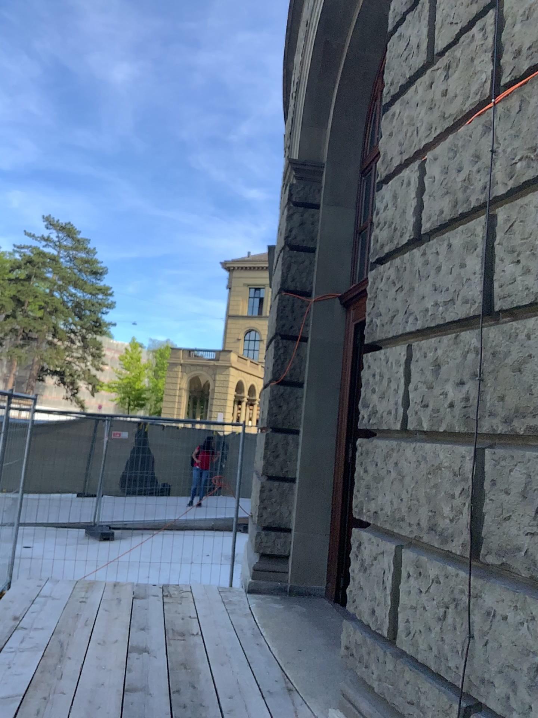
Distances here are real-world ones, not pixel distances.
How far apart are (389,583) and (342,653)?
70 centimetres

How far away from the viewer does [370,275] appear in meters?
3.60

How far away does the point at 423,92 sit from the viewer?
331 centimetres

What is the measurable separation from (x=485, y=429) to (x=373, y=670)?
143cm

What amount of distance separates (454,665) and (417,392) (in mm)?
1187

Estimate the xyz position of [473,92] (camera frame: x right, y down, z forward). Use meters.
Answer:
(0.98, -1.24, 2.87)

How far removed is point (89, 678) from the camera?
3695mm

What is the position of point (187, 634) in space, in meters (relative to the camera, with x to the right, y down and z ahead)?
(-0.61, 2.16, 4.59)

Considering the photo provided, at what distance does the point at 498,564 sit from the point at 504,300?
1029 millimetres

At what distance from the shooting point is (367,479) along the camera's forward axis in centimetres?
335

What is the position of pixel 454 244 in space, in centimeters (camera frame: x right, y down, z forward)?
(88, -51, 284)

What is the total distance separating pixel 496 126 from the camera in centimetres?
264

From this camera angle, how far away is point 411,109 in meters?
3.41

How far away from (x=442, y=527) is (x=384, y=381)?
0.91 meters

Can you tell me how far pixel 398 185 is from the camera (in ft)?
11.4

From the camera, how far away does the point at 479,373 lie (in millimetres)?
2523

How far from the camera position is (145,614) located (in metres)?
4.97
